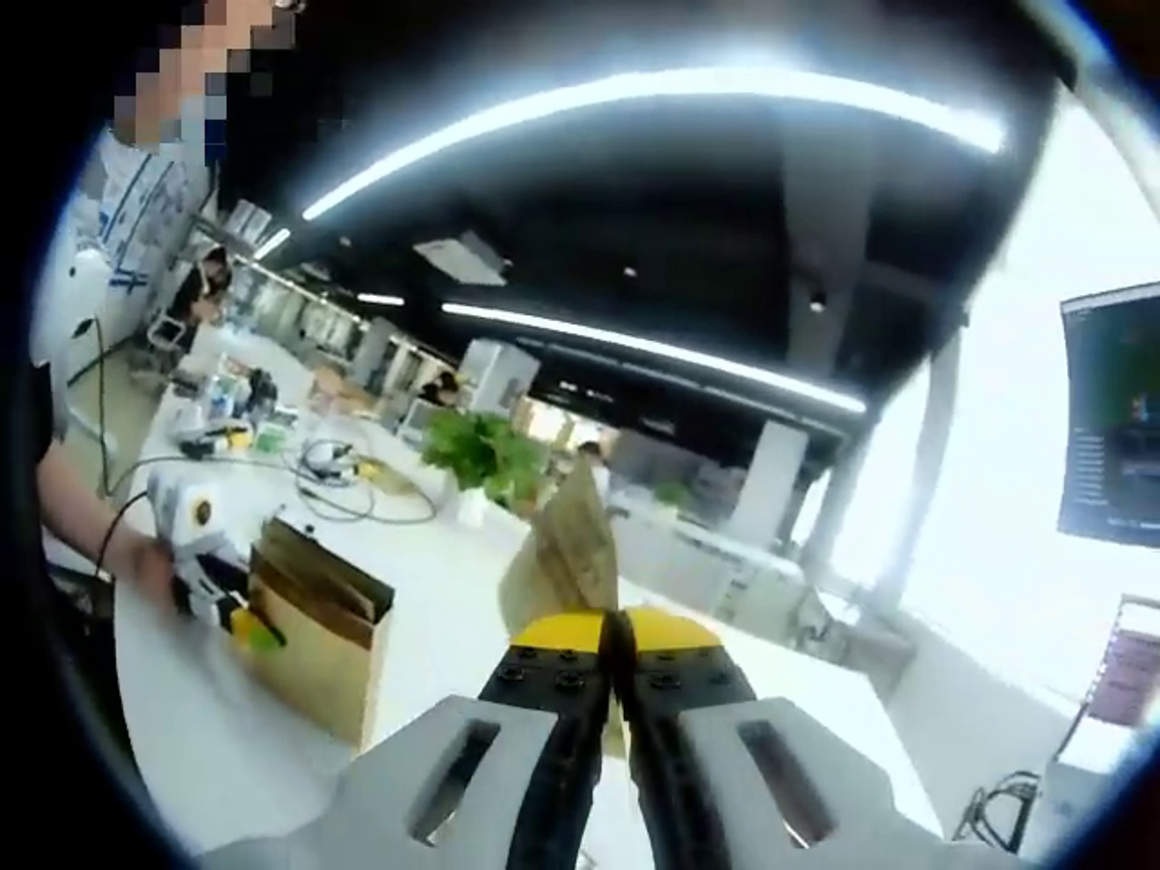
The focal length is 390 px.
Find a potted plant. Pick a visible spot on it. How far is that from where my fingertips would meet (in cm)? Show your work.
Where the fingertips would meet: pixel (642, 593), depth ~ 12.8 cm
Potted plant: pixel (490, 461), depth ~ 95.3 cm
Ahead = object depth - fingertip depth = 95.3 - 12.8 = 82.5 cm
Right of the fingertips ~ -31.8 cm
Down from the fingertips ~ 0.9 cm
Straight-line distance = sqrt(ahead**2 + right**2 + down**2) = sqrt(82.5**2 + (-31.8)**2 + 0.9**2) = 88.4 cm
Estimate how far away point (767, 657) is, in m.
0.80
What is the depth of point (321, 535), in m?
0.51
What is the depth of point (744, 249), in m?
2.60
